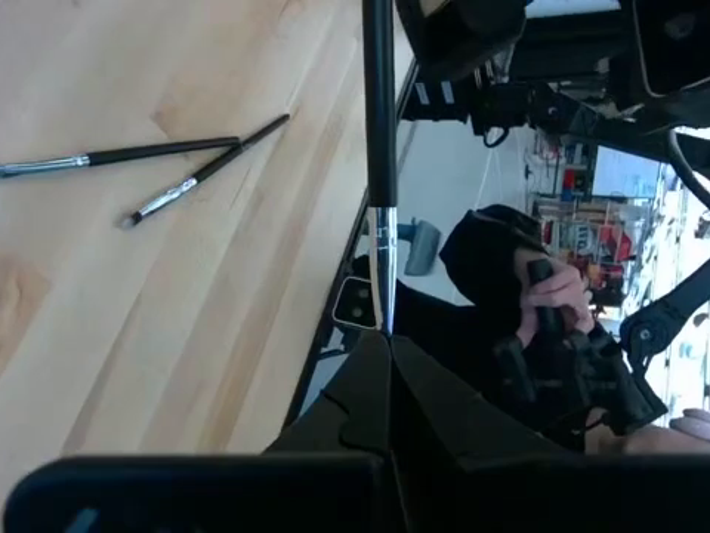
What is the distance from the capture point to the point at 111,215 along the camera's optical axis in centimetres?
22.5

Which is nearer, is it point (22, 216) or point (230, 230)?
point (22, 216)

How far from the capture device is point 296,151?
1.164 ft

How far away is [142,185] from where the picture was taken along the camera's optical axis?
0.786 ft

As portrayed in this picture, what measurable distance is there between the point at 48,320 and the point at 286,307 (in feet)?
0.61

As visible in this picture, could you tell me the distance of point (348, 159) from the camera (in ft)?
1.40

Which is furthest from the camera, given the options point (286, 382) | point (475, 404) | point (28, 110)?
point (286, 382)

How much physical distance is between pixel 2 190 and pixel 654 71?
0.770ft

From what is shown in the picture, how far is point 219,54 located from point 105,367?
0.601 feet

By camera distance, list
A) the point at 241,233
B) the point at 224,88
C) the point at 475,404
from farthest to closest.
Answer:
the point at 241,233, the point at 224,88, the point at 475,404

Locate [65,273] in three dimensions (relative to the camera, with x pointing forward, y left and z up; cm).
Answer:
(20.9, 12.9, -0.3)

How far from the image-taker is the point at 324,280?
0.42 metres

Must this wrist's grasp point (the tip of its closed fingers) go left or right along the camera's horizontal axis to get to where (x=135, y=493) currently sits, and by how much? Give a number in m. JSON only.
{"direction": "left", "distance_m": 0.023}

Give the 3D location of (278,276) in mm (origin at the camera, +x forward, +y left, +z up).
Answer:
(357, 57, -7)

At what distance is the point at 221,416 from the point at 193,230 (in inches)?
5.10

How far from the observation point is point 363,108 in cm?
43.9

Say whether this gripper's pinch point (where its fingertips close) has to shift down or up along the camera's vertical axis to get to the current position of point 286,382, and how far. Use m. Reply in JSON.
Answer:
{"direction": "down", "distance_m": 0.074}

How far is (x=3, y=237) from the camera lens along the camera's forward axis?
0.603 feet

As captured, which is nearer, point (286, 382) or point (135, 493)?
point (135, 493)

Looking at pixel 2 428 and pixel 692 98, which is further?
pixel 2 428

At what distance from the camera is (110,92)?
0.710ft

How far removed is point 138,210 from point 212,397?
0.443 feet

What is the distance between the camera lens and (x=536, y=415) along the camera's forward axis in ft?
1.47

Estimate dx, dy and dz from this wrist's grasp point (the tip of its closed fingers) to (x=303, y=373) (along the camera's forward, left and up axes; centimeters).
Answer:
(30.0, 5.1, -7.2)

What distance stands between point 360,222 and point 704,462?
17.13 inches

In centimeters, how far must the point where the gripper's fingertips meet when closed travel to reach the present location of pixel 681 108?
12.5

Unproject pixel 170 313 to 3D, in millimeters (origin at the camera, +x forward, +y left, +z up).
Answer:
(267, 104, -26)
